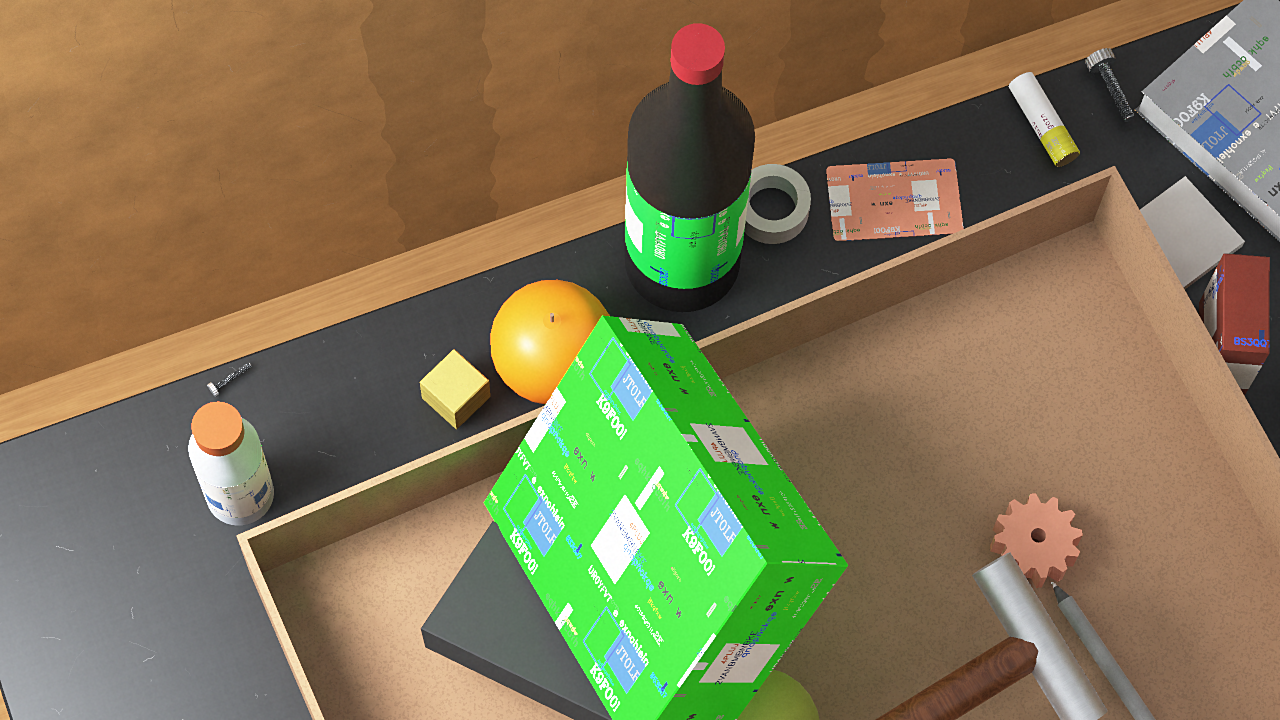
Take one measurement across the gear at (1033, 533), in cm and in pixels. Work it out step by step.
Real size ≈ 5.4 cm
Edges: (1006, 511), (1073, 564)
Size in the image = √((1073 - 1006)² + (564 - 511)²) = 85 px
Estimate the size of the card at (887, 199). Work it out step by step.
Real size ≈ 8.5 cm
Edges: (830, 203), (958, 195)
Size in the image = √((958 - 830)² + (203 - 195)²) = 128 px
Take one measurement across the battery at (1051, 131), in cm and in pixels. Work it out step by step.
Real size ≈ 6.9 cm
Edges: (1018, 76), (1069, 162)
Size in the image = √((1069 - 1018)² + (162 - 76)²) = 100 px
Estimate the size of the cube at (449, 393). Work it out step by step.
Real size ≈ 3.7 cm
Edges: (434, 409), (475, 368)
Size in the image = √((475 - 434)² + (409 - 368)²) = 58 px
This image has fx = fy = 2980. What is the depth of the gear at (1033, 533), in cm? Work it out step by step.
Depth = focal length · real size / size in the image = 2980 · 5.4 / 85 = 189.3 cm
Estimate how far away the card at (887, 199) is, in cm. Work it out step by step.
Depth = focal length · real size / size in the image = 2980 · 8.5 / 128 = 197.9 cm
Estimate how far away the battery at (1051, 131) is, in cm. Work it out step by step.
Depth = focal length · real size / size in the image = 2980 · 6.9 / 100 = 205.6 cm
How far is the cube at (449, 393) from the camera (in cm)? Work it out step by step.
Depth = focal length · real size / size in the image = 2980 · 3.7 / 58 = 190.1 cm
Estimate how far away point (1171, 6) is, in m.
2.711
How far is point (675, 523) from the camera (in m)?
1.701
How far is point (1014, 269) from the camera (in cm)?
194.8
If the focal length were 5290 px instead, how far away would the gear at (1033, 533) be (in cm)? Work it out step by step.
Depth = focal length · real size / size in the image = 5290 · 5.4 / 85 = 336.1 cm
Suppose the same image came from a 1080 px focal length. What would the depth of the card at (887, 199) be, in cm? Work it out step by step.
Depth = focal length · real size / size in the image = 1080 · 8.5 / 128 = 71.7 cm
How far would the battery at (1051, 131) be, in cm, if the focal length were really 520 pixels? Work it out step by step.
Depth = focal length · real size / size in the image = 520 · 6.9 / 100 = 35.9 cm
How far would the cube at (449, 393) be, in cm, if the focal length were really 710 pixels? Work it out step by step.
Depth = focal length · real size / size in the image = 710 · 3.7 / 58 = 45.3 cm
